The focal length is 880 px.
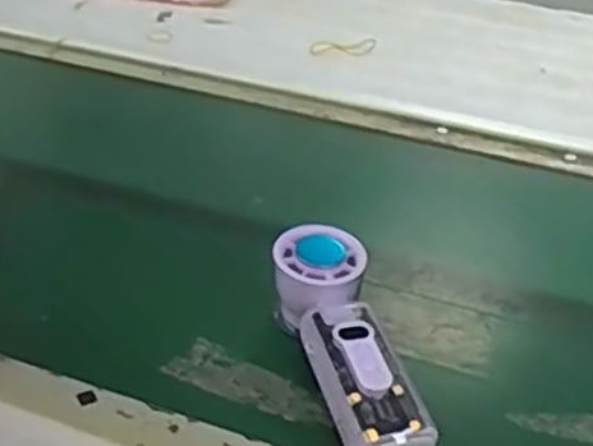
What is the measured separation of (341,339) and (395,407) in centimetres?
5.3

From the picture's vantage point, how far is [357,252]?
57.3cm

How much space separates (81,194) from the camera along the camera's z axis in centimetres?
67.9

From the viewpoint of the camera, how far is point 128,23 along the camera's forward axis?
1.015 metres

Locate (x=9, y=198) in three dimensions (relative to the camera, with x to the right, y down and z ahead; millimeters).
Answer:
(-220, -19, 674)

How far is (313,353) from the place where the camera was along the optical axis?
53.0 centimetres

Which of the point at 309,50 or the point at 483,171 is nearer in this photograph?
the point at 483,171

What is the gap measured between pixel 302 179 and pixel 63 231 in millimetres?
285

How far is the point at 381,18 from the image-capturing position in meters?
1.075

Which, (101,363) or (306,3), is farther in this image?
(306,3)

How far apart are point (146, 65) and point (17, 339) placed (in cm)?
40.1

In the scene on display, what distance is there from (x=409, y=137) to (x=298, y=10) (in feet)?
0.970

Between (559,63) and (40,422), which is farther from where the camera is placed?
(559,63)

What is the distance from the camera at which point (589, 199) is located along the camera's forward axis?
0.821m

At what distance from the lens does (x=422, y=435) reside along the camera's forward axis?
0.475 meters

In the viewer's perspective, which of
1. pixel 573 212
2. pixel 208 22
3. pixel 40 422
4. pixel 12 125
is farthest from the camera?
pixel 208 22

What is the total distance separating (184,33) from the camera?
1022 mm

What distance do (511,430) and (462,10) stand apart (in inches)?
22.50

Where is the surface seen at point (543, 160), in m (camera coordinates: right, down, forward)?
(0.231, -0.059, 0.830)

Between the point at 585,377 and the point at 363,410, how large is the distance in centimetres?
37.2

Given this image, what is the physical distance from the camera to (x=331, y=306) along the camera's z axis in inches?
21.44

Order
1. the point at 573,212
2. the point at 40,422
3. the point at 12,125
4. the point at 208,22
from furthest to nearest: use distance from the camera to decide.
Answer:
the point at 208,22
the point at 12,125
the point at 573,212
the point at 40,422

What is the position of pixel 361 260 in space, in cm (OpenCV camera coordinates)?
(4.2, 2.4, 57.3)
